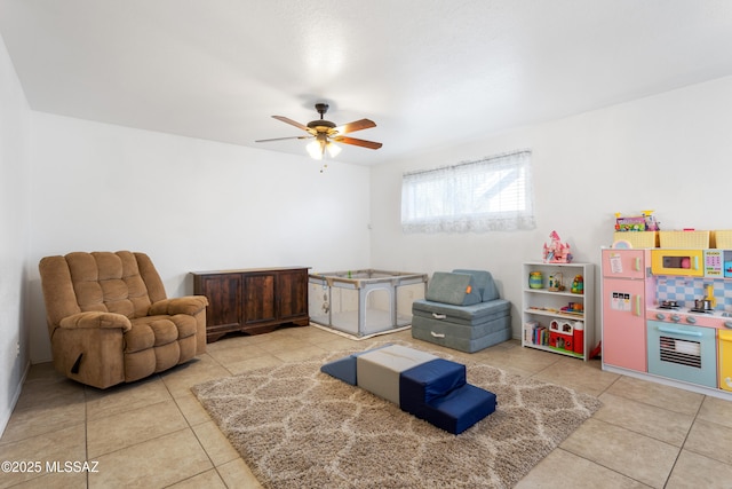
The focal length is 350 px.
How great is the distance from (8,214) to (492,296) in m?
4.81

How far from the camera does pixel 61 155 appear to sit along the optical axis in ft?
12.6

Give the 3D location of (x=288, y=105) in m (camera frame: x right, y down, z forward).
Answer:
(-0.80, -1.44, 3.59)

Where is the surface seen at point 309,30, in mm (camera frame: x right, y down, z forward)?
(-380, -1437, 2324)

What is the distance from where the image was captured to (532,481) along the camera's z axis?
1808 millimetres

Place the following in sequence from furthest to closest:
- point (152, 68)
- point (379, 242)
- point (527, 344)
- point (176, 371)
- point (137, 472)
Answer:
point (379, 242), point (527, 344), point (176, 371), point (152, 68), point (137, 472)

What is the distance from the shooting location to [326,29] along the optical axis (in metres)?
2.31

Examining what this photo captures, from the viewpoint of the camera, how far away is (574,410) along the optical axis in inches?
99.4

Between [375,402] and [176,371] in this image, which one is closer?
[375,402]

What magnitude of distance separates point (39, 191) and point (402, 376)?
423cm

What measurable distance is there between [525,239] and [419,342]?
6.13 feet

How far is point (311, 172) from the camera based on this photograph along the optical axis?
19.1 ft

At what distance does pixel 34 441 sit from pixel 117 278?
70.5 inches

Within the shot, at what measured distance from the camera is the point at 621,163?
3605mm

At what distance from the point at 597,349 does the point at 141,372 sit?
4427 millimetres

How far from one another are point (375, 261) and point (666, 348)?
14.0 feet

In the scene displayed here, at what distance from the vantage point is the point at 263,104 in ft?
11.7

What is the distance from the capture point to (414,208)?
5.68 metres

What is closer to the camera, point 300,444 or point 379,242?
point 300,444

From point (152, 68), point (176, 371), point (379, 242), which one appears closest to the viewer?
point (152, 68)

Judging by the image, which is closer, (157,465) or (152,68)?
(157,465)

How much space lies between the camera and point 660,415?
247 centimetres

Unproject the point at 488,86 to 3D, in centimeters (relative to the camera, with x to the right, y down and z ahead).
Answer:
(113, -145, 317)
